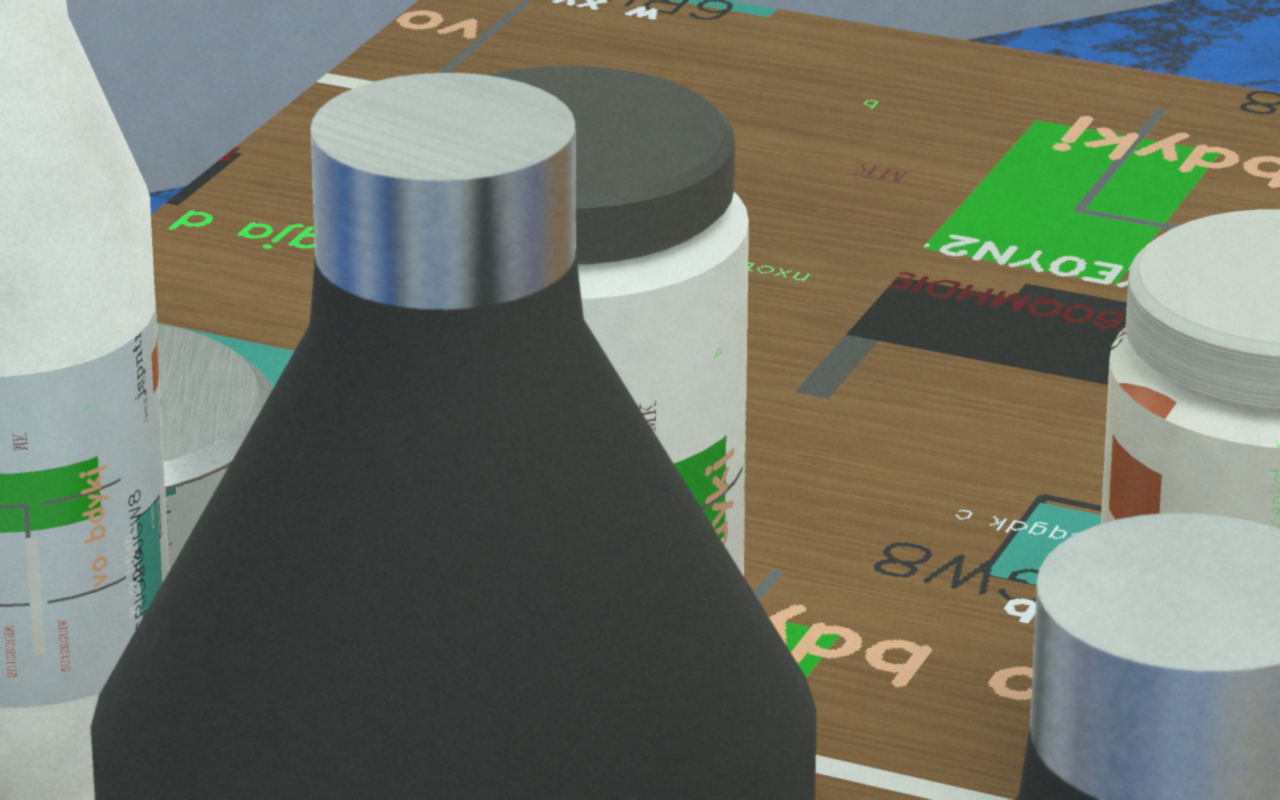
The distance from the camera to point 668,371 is 36 inches.
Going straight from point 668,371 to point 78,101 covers 5 inches.
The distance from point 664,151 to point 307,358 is 15 inches.
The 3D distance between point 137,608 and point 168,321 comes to 10 inches.
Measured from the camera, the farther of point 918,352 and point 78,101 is point 918,352.
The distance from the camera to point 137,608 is 37 inches.
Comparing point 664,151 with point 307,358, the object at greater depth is point 664,151.
